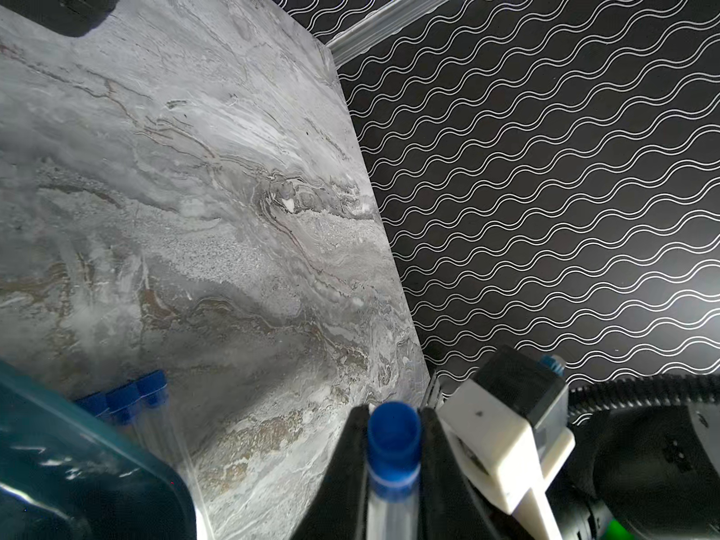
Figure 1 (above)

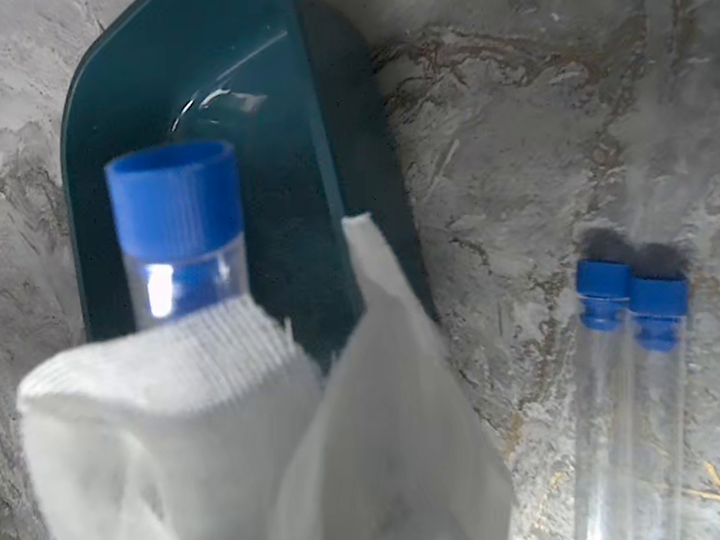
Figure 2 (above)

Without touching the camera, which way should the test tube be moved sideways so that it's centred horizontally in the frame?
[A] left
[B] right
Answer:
A
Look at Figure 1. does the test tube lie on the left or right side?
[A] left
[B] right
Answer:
A
